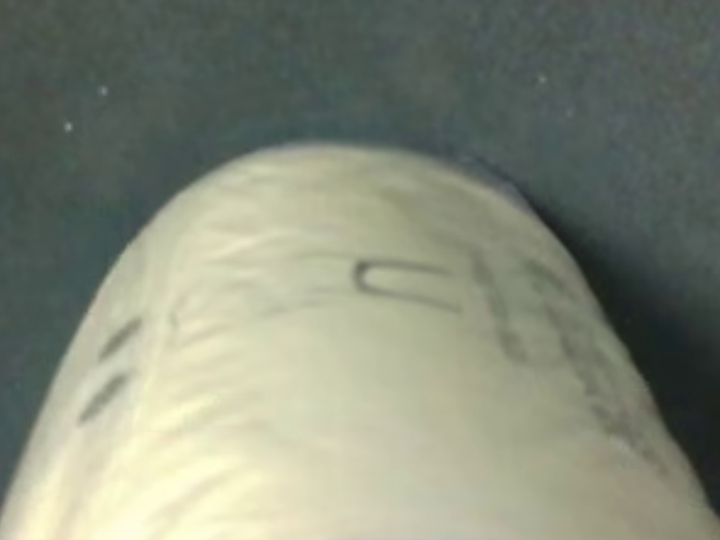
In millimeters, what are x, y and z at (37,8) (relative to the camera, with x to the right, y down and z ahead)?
(-39, -31, 180)

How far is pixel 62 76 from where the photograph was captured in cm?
18.2

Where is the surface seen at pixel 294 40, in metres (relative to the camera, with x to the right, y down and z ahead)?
(-0.008, -0.028, 0.183)

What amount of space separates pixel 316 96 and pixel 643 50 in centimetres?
4.0

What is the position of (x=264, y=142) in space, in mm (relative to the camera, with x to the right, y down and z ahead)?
(-12, -16, 187)

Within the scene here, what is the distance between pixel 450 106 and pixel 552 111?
0.042ft

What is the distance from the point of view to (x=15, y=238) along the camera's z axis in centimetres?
18.8

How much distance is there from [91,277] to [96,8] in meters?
0.034

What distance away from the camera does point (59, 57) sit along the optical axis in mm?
182

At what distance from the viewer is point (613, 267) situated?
7.63 inches

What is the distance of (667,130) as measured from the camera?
189mm

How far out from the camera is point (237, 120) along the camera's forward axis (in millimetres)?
185

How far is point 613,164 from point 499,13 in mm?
24

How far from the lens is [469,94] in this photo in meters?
0.186

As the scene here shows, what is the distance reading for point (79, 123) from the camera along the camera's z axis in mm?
184

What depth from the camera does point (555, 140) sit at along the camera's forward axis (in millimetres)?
188
